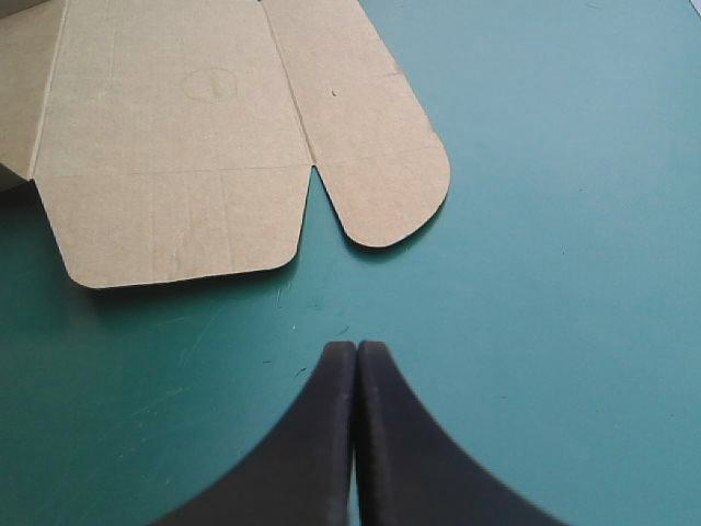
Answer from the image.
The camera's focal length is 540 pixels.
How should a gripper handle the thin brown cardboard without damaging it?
Grip it gently by a flap or edge so that it doesn't crease or tear.

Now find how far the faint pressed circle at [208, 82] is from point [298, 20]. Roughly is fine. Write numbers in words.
Fourteen centimetres.

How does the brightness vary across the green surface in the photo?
It is darker toward the lower left and lighter toward the right.

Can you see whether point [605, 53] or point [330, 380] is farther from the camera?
Point [605, 53].

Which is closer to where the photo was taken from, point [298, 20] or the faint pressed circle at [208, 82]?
The faint pressed circle at [208, 82].

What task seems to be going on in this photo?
The gripper seems to be getting ready to fold or handle an opened cardboard box.

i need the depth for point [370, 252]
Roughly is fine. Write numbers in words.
Thirty-four centimetres.

